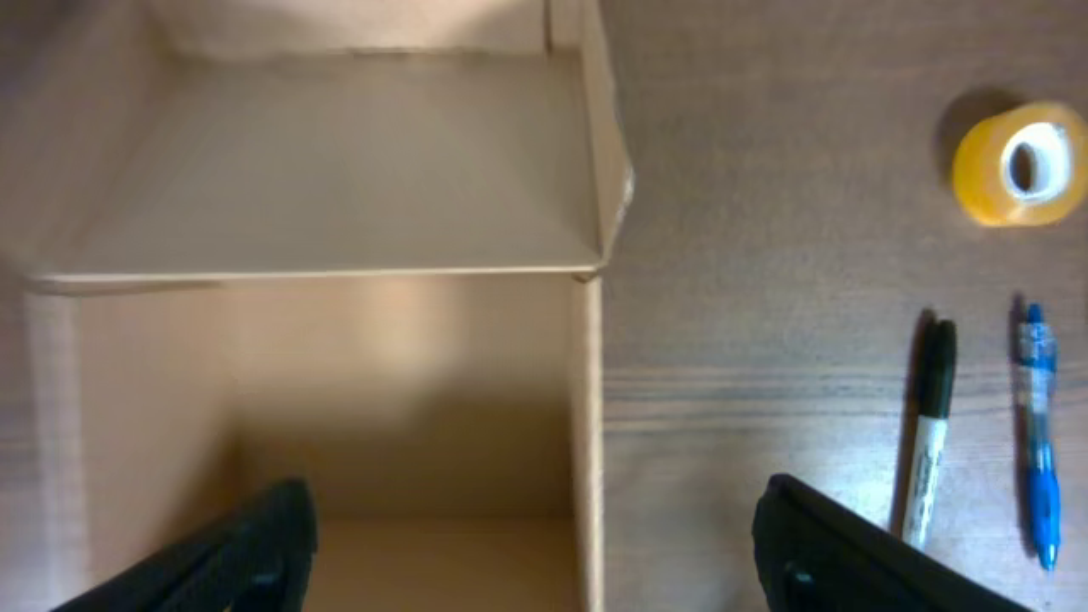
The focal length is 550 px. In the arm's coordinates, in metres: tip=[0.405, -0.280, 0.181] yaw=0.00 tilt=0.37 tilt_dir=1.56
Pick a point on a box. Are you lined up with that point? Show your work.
Box: pixel (315, 177)
Going straight down, the gripper lands at: (542, 341)
Gap right in the image ≈ -0.090 m
Gap up in the image ≈ 0.073 m
Image right, in the arm's axes = (cos(yaw), sin(yaw)) = (cos(0.00), sin(0.00)) = (1.000, 0.000)
Image up, in the arm's axes = (-sin(yaw), cos(yaw)) = (0.000, 1.000)
Move = gap right × image right + gap up × image up = -0.090 × (1.000, 0.000) + 0.073 × (0.000, 1.000) = (-0.090, 0.073) m
New position = tip + move = (0.405, -0.280) + (-0.090, 0.073) = (0.315, -0.207) m
Length of the move = √((-0.090)² + 0.073²) = 0.116 m
Lined up (within 0.02 m)? 0.116 ≥ 0.02, so no
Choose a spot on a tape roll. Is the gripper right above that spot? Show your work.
Tape roll: pixel (1022, 160)
Going straight down, the gripper lands at: (542, 341)
Gap right in the image ≈ 0.241 m
Gap up in the image ≈ 0.096 m
Image right, in the arm's axes = (cos(yaw), sin(yaw)) = (cos(0.00), sin(0.00)) = (1.000, 0.000)
Image up, in the arm's axes = (-sin(yaw), cos(yaw)) = (0.000, 1.000)
Move = gap right × image right + gap up × image up = 0.241 × (1.000, 0.000) + 0.096 × (0.000, 1.000) = (0.241, 0.096) m
New position = tip + move = (0.405, -0.280) + (0.241, 0.096) = (0.646, -0.184) m
Length of the move = √(0.241² + 0.096²) = 0.259 m
Lined up (within 0.02 m)? 0.259 ≥ 0.02, so no
